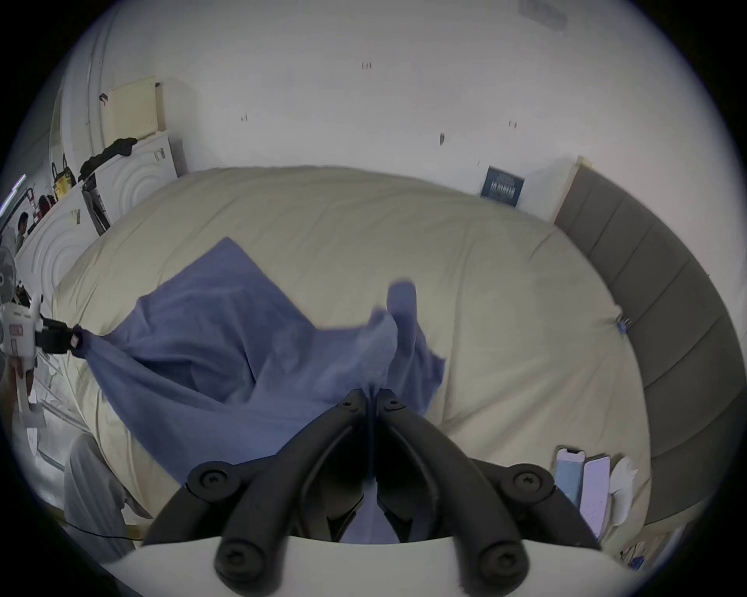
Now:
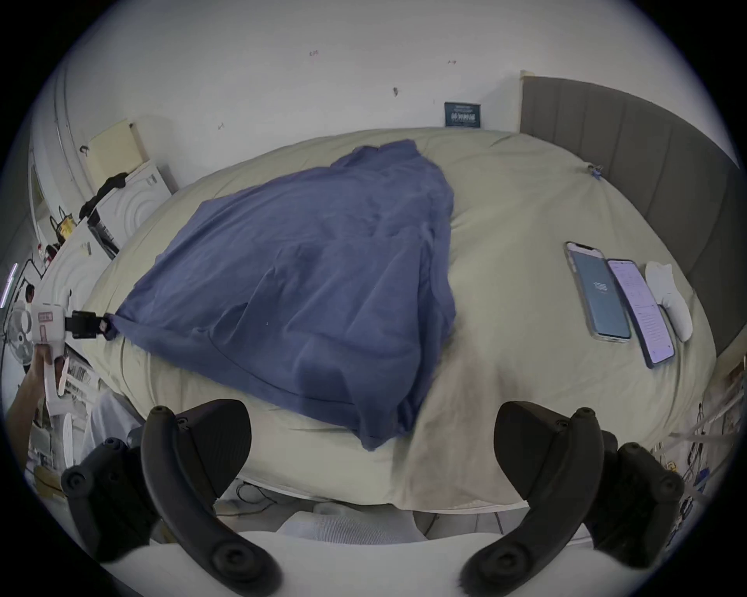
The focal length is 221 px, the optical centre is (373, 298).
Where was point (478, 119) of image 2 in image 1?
[517, 195]
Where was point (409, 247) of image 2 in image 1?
hidden
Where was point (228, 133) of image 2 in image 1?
[252, 128]
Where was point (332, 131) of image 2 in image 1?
[361, 163]
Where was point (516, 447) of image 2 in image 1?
on the gripper
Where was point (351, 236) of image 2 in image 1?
hidden
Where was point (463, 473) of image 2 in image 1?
out of view
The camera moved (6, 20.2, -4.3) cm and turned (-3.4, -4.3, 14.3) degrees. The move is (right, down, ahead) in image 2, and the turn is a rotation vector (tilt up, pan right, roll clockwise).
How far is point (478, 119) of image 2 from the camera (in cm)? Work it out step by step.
Same point in image 1: (517, 195)
Lens distortion: too large to triangulate
Depth ≈ 75.5 cm
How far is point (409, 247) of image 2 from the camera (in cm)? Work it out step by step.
Same point in image 1: hidden, so can't triangulate
Depth ≈ 26.1 cm
